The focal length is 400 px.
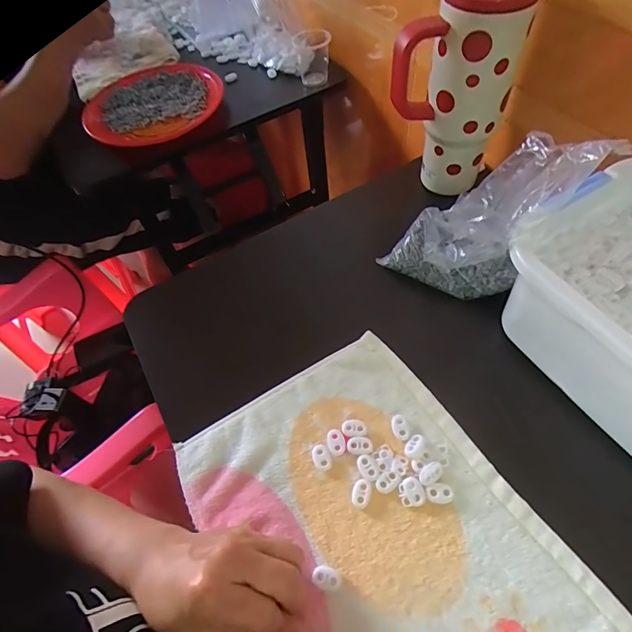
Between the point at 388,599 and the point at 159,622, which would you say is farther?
the point at 388,599

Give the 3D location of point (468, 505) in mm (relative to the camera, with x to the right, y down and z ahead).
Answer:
(122, 151, 322)

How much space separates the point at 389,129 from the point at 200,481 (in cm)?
66.9

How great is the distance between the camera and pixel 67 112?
667 millimetres

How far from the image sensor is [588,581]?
29.1 cm

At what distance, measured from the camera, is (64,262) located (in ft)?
2.88

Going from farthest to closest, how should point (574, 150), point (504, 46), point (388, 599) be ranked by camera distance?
point (504, 46) > point (574, 150) > point (388, 599)

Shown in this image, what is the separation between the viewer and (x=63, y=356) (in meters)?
1.02

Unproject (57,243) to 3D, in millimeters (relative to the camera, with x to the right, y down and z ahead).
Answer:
(-553, -155, 861)

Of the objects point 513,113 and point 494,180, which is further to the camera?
point 513,113

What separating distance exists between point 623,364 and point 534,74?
332 mm

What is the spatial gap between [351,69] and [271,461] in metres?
0.70

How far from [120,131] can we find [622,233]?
0.72 meters

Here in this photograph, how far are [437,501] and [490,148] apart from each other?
1.371ft

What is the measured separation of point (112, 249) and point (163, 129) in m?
0.39

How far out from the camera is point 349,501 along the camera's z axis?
332mm

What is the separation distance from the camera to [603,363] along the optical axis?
0.972 ft

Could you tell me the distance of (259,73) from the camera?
75.5cm

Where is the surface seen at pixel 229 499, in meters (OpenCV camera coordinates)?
(-0.073, 0.155, 0.342)

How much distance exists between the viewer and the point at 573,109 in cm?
45.8

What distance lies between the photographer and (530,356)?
36.6 cm

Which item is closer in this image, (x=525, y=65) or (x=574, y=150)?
(x=574, y=150)

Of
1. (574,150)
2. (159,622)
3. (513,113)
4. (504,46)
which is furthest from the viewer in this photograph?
(513,113)
